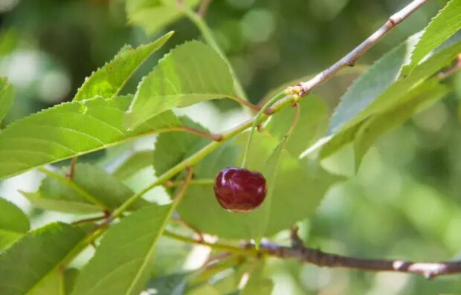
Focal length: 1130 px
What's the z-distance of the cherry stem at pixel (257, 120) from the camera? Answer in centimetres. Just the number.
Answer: 41.1
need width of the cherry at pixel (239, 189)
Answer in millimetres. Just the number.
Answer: 20
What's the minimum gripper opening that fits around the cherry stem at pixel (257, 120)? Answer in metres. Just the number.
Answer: 0.002
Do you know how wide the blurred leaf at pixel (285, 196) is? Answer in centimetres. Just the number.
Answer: 4.6
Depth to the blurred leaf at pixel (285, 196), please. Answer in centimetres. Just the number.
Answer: 50.5
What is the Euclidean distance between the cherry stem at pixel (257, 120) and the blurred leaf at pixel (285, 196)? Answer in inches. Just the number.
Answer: 3.9
